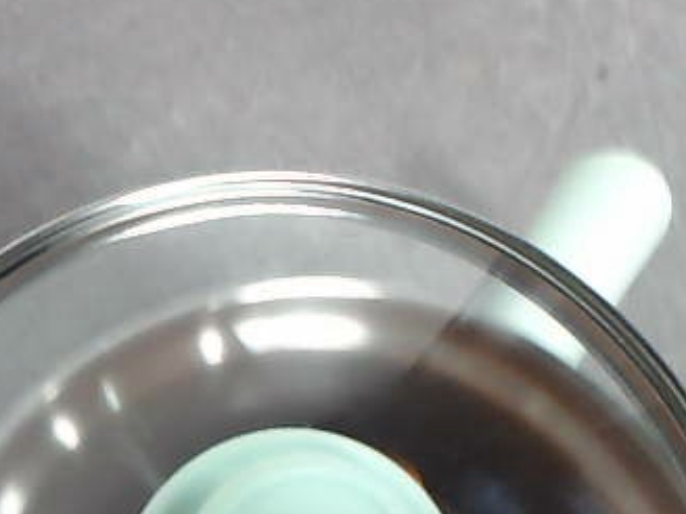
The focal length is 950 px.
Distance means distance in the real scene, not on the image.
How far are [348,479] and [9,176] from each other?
1.004ft

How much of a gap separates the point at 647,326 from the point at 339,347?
23.0 cm

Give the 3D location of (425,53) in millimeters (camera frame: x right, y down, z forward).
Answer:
(37, -91, 441)

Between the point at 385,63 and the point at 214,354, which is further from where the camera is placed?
the point at 385,63

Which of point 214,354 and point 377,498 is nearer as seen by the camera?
point 377,498

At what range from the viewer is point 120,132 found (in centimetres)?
39.9

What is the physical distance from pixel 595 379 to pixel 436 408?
29mm

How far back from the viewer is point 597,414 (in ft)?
0.553

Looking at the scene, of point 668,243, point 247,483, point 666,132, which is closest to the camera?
point 247,483

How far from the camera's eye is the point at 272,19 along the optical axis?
0.442 meters

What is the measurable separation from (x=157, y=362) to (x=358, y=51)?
28.8 cm

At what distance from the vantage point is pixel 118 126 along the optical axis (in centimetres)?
40.0

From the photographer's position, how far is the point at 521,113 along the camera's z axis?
42.9cm

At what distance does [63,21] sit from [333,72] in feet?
0.395

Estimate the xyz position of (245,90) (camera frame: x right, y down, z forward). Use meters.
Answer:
(-0.042, -0.071, 0.418)

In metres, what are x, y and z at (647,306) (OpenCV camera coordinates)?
(0.121, 0.020, 0.383)

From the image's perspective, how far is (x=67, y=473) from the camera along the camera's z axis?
0.169 metres

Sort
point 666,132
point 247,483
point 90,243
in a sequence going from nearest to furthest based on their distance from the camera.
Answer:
point 247,483
point 90,243
point 666,132

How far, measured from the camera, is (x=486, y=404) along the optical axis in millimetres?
176

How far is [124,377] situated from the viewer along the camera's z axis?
0.173m

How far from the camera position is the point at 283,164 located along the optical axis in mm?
401

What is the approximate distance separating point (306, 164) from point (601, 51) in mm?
153

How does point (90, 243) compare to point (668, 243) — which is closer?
point (90, 243)
